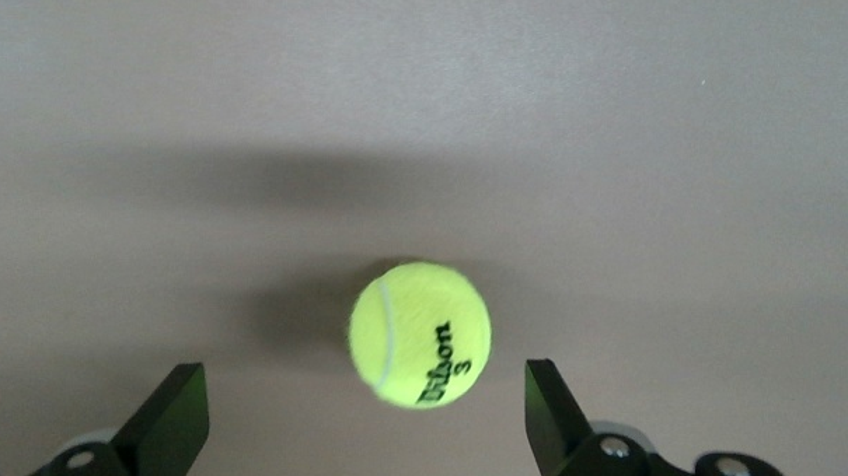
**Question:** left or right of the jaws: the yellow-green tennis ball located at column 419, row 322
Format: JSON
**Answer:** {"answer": "right"}

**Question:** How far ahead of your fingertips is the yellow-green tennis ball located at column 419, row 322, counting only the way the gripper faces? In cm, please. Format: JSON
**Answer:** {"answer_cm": 7.8}

